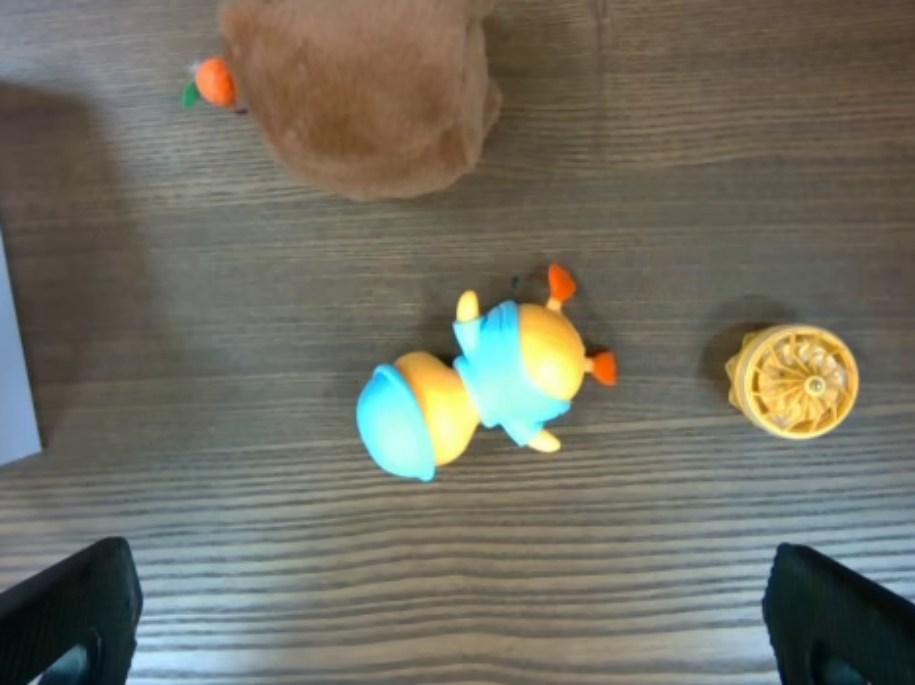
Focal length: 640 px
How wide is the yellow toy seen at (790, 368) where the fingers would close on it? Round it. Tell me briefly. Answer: Maybe 0.05 m.
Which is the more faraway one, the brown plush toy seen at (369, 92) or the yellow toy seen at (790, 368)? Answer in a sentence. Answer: The yellow toy sits farther back.
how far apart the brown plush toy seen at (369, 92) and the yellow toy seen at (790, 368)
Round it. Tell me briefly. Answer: Somewhere around 0.21 m.
